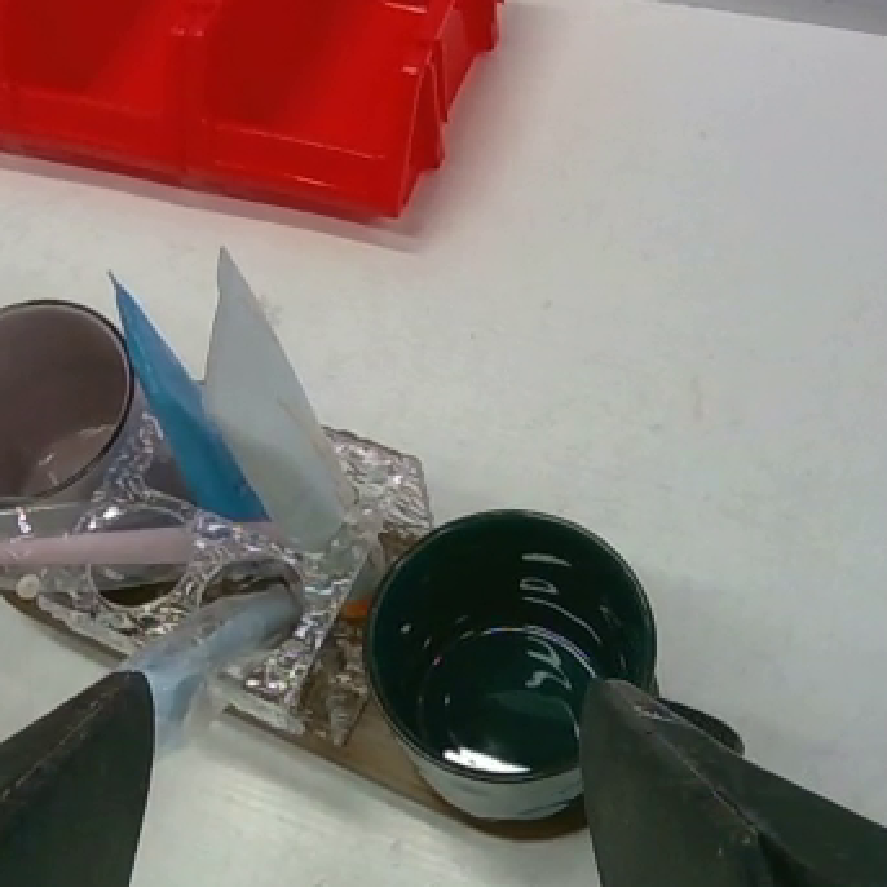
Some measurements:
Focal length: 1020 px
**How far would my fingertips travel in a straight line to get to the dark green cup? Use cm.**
22.7 centimeters

